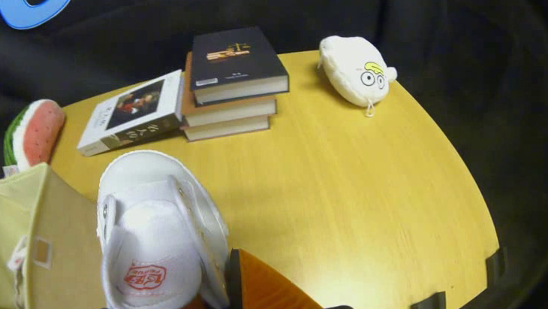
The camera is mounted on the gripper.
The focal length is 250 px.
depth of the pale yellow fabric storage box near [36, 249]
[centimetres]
about 14.9 centimetres
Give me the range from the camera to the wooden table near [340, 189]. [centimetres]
about 38.8 centimetres
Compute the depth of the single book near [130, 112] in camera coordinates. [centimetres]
about 44.5 centimetres
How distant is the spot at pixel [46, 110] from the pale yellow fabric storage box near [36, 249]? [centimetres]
about 51.8 centimetres
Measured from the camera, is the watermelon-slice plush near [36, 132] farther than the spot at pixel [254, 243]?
yes
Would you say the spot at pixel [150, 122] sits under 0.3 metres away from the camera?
no
